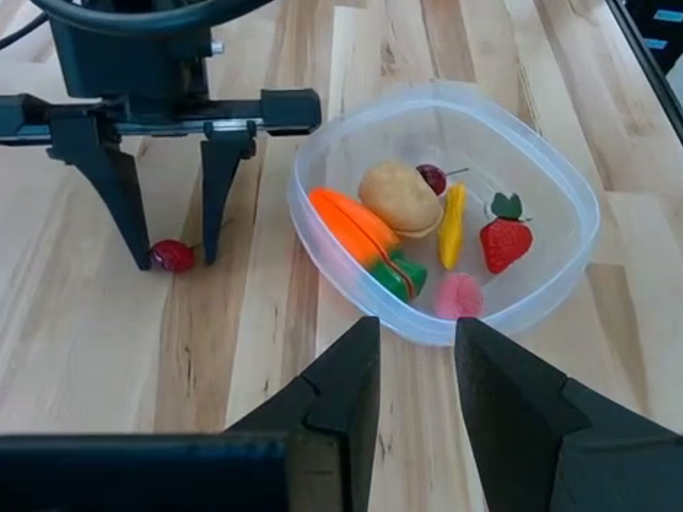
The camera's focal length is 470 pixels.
Let me know the depth of the spot at pixel (463, 328). Give it in cm. No need to be exact.
10 cm
Work out whether the spot at pixel (595, 26) or the spot at pixel (41, 300) is the more distant one.
the spot at pixel (595, 26)
Range to the spot at pixel (297, 55)? Give it in cm. No need to be exact.
42 cm
Depth reading at the spot at pixel (467, 380)? Give it in cm. No need to be exact.
9 cm
Give me the depth of the spot at pixel (611, 65). Give it in cm. No need to be exact.
46 cm
Depth of the spot at pixel (273, 65) from the viewer? Give it in cm. No need to be exact.
41 cm
